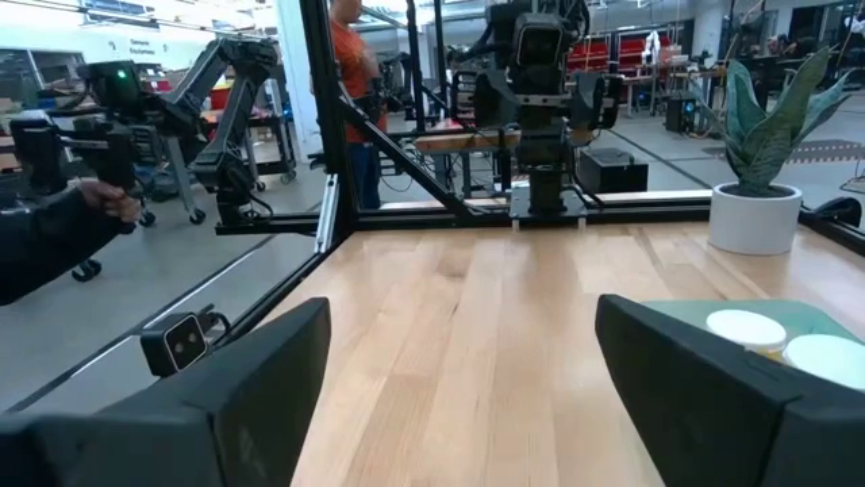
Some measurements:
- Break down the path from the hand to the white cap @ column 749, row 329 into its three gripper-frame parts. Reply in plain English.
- The three-part move needed to put the fingertips on the white cap @ column 749, row 329 is 0.21 m to the right, 0.10 m down and 0.16 m forward.
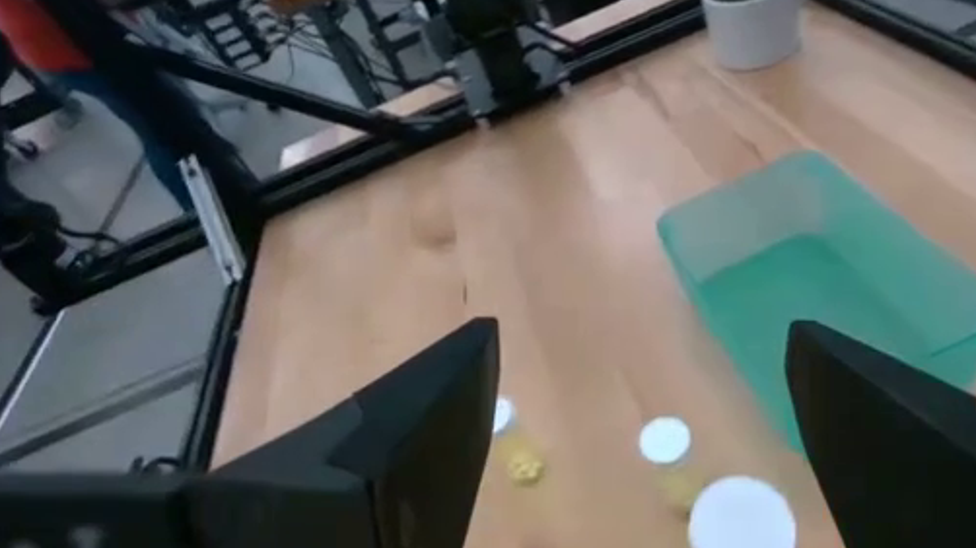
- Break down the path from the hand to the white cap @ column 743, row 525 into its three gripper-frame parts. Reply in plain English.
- The three-part move needed to put the fingertips on the white cap @ column 743, row 525 is 0.06 m to the right, 0.14 m down and 0.11 m forward.
